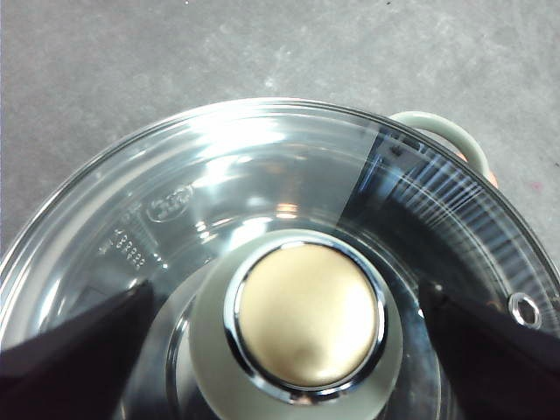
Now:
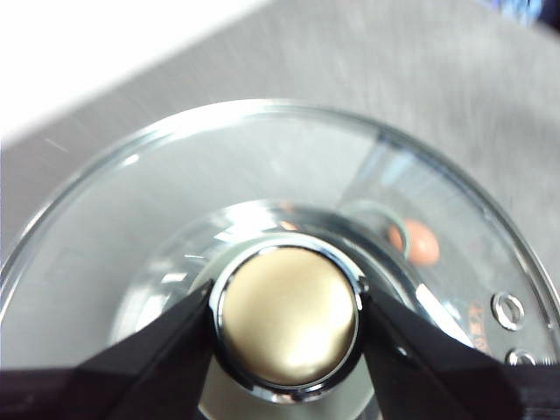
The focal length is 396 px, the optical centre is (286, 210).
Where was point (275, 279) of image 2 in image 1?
moved
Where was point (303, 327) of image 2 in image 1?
moved
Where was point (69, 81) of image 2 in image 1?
out of view
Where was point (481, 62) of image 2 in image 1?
out of view
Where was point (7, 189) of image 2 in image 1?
out of view
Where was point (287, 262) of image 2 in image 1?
moved
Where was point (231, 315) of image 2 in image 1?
moved
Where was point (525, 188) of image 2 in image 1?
out of view
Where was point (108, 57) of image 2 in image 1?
out of view
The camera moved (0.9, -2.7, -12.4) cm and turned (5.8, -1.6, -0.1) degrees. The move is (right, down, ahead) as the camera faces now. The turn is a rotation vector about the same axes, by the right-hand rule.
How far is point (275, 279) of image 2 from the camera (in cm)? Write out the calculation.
Same point in image 1: it moved, so can't triangulate
Estimated depth ≈ 10.8 cm
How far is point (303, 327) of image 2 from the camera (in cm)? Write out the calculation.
Same point in image 1: it moved, so can't triangulate
Estimated depth ≈ 10.3 cm
